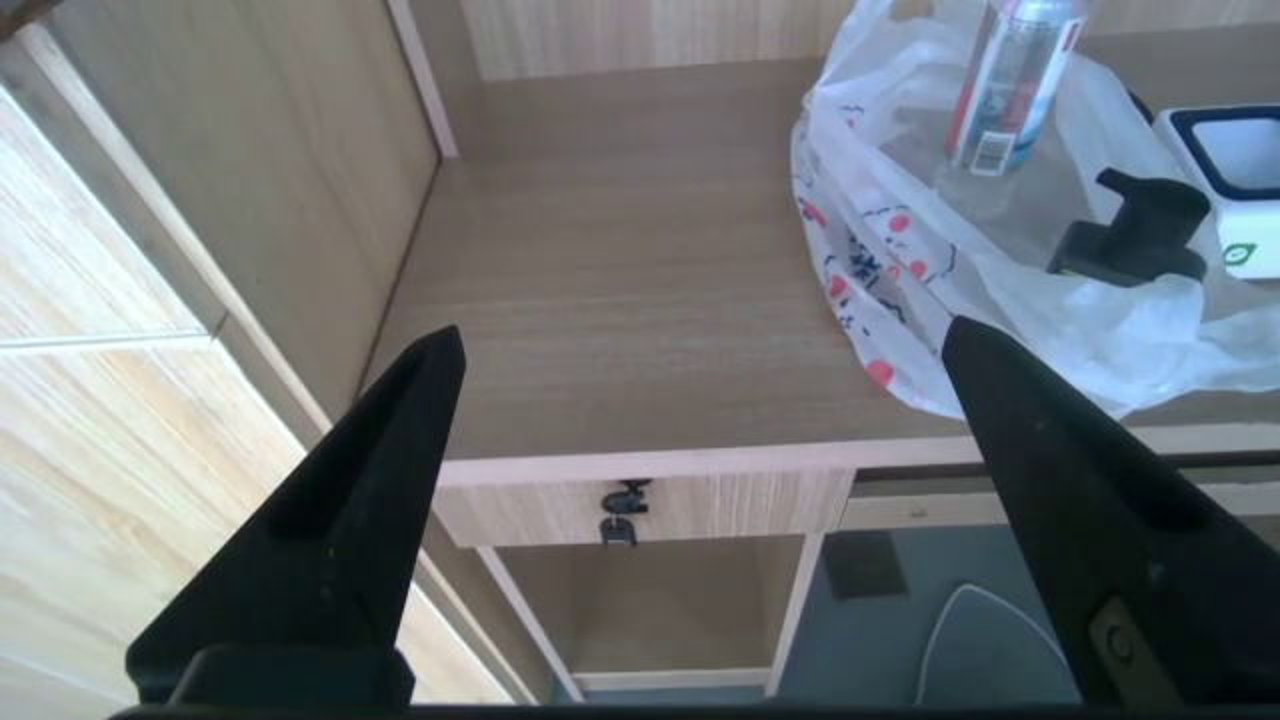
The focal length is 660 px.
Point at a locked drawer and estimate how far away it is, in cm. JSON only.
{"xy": [749, 503], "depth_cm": 44.4}
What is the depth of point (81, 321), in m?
0.290
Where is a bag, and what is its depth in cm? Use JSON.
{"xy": [931, 239], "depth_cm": 35.2}
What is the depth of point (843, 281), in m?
0.399
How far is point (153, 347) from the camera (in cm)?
30.3
